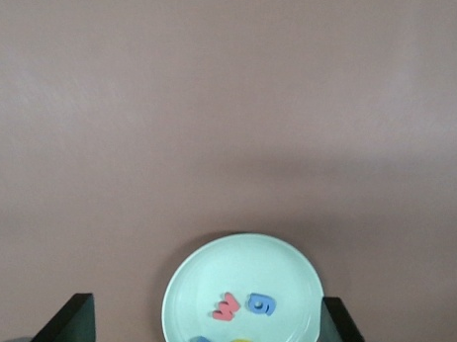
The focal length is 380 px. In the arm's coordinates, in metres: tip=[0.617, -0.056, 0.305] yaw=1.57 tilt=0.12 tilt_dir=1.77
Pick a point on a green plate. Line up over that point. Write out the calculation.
Green plate: at (239, 265)
Going straight down, the gripper lands at: (194, 207)
Gap right in the image ≈ 0.054 m
Gap up in the image ≈ -0.074 m
Image right, in the arm's axes = (cos(yaw), sin(yaw)) = (cos(1.57), sin(1.57)) = (0.001, 1.000)
Image up, in the arm's axes = (-sin(yaw), cos(yaw)) = (-1.000, 0.001)
Move = gap right * image right + gap up * image up = 0.054 * (0.001, 1.000) + (-0.074) * (-1.000, 0.001) = (0.074, 0.054) m
New position = tip + move = (0.617, -0.056) + (0.074, 0.054) = (0.691, -0.002) m
Distance to move = sqrt(0.074^2 + 0.054^2) = 0.092 m
Lined up before moving (within 0.02 m)? 0.092 >= 0.02, so no
